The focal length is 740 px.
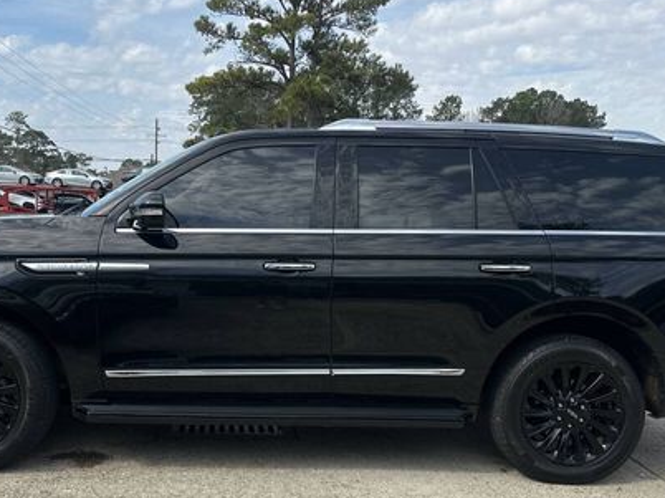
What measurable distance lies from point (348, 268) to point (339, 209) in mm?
348

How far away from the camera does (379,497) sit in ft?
12.7

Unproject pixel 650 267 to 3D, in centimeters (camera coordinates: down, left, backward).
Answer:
(10, -174, -416)

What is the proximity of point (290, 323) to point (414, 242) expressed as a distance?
80 centimetres

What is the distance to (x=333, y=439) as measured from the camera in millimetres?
4740

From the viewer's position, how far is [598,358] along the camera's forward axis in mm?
4136

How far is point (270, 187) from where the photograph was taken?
163 inches

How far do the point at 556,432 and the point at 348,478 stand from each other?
1189 mm

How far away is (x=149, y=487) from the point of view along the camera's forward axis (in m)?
3.84

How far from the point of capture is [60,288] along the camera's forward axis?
12.7ft

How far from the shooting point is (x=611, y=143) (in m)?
4.36

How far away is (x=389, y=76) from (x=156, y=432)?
3359cm

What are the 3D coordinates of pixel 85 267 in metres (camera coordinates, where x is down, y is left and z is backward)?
(0.10, 1.32, -3.89)

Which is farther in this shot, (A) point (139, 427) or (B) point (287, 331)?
(A) point (139, 427)

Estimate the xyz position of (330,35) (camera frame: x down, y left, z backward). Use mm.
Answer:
(-10598, 149, -37198)

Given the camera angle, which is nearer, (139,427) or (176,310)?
(176,310)

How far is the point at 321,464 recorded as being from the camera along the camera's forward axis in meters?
4.30

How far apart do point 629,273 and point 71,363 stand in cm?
308

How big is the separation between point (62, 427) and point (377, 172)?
2.63 meters

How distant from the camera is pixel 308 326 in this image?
156 inches
